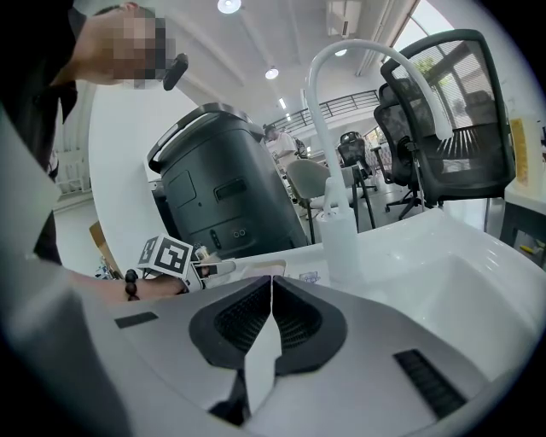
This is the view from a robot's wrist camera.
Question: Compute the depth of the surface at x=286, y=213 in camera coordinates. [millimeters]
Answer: 504

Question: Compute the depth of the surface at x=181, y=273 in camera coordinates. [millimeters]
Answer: 173

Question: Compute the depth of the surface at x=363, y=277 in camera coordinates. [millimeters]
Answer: 162

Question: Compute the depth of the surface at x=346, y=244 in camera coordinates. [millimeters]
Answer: 160

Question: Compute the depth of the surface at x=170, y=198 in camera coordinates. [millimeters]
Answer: 487

